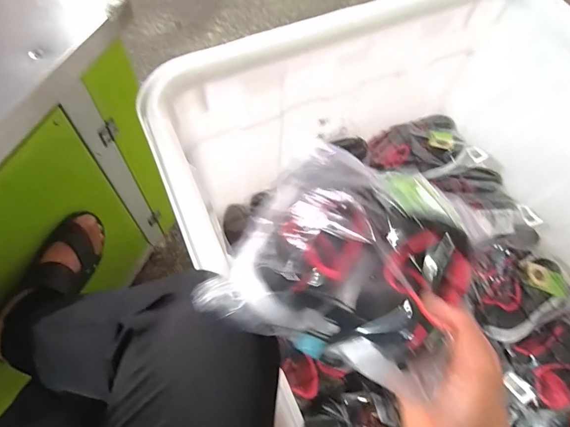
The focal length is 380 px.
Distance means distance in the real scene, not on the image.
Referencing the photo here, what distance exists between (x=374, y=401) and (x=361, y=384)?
38 millimetres

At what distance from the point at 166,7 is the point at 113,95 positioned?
119.3 centimetres

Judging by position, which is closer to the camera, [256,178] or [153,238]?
[256,178]

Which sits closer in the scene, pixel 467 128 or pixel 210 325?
pixel 210 325

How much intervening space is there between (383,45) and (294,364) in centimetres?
60.9

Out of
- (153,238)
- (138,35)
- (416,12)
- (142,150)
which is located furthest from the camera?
(138,35)

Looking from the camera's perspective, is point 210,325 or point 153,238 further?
point 153,238

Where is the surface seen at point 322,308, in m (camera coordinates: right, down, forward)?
(0.028, 0.072, 0.292)

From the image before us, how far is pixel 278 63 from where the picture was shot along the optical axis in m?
0.621

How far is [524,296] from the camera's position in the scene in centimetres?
72.8

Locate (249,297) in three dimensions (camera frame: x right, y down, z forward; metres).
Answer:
(-0.029, 0.067, 0.304)

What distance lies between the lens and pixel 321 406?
0.709 metres

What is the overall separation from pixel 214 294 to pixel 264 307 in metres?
0.041

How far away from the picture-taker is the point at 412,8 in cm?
68.0

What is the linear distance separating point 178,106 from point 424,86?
557 millimetres

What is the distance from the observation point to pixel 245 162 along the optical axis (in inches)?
29.39

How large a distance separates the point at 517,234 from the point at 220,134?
0.621 metres

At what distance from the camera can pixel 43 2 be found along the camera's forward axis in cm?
54.7

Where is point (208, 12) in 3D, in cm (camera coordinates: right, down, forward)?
(-31.2, -81.8, 155.3)

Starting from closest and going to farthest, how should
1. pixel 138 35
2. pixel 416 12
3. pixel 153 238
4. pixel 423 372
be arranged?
pixel 423 372 → pixel 416 12 → pixel 153 238 → pixel 138 35

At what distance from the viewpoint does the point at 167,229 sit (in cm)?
110.4

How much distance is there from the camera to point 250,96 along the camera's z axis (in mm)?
650

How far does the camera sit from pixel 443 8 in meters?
0.700
